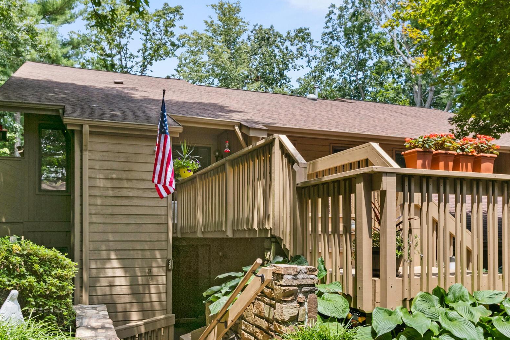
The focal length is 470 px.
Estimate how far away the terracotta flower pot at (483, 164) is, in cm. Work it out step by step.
Edge pixels: (473, 171), (496, 154)
Physical size ≈ 32.8 cm
Size in pixels = √((496 - 473)² + (171 - 154)²) = 29 px
Depth = focal length · physical size / size in pixels = 470 · 32.8 / 29 = 531.6 cm
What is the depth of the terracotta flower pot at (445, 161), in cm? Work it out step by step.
Edge pixels: (431, 160), (453, 160)
Physical size ≈ 24.0 cm
Size in pixels = 453 - 431 = 22 px
Depth = focal length · physical size / size in pixels = 470 · 24.0 / 22 = 512.7 cm
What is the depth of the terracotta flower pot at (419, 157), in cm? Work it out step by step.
Edge pixels: (401, 153), (432, 156)
Physical size ≈ 33.0 cm
Size in pixels = √((432 - 401)² + (156 - 153)²) = 31 px
Depth = focal length · physical size / size in pixels = 470 · 33.0 / 31 = 500.3 cm
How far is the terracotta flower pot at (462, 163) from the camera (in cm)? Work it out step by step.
Edge pixels: (453, 162), (473, 162)
Physical size ≈ 22.6 cm
Size in pixels = 473 - 453 = 20 px
Depth = focal length · physical size / size in pixels = 470 · 22.6 / 20 = 531.1 cm
